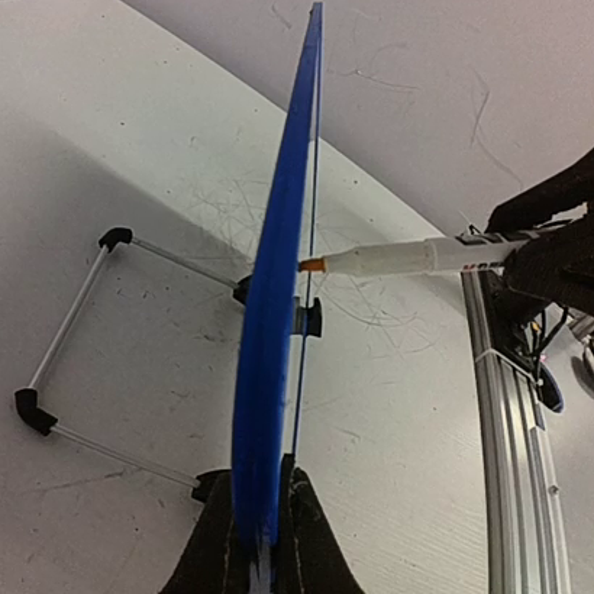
jaw alignment to the marker @ x=473, y=252 ... Right by 5.7 centimetres; up by 2.8 centimetres.
the marker @ x=473, y=252 approach depth from the fingertips ... 5.2 centimetres.
